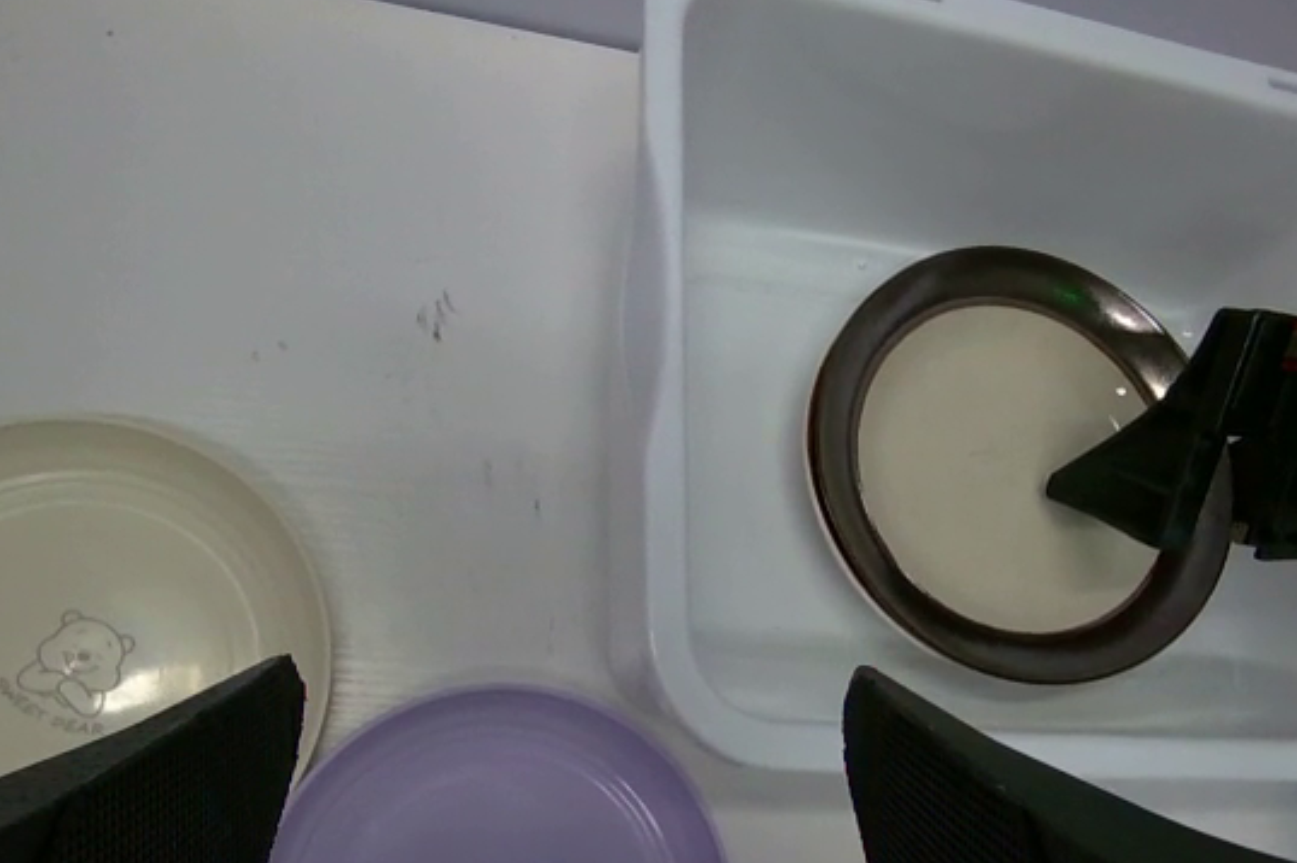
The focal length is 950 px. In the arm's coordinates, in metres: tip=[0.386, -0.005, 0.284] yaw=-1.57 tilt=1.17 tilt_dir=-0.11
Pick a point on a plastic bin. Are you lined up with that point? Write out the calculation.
Plastic bin: pixel (844, 131)
Going straight down, the gripper lands at: (432, 769)
Gap right in the image: about 0.165 m
Gap up in the image: about 0.291 m
Image right, in the arm's axes = (cos(yaw), sin(yaw)) = (cos(-1.57), sin(-1.57)) = (0.001, -1.000)
Image up, in the arm's axes = (-sin(yaw), cos(yaw)) = (1.000, 0.001)
Move = gap right * image right + gap up * image up = 0.165 * (0.001, -1.000) + 0.291 * (1.000, 0.001) = (0.291, -0.165) m
Goal = tip + move = (0.386, -0.005) + (0.291, -0.165) = (0.677, -0.170) m
Length of the move = sqrt(0.291^2 + (-0.165)^2) = 0.335 m
Lined up (within 0.02 m)? 0.335 >= 0.02, so no
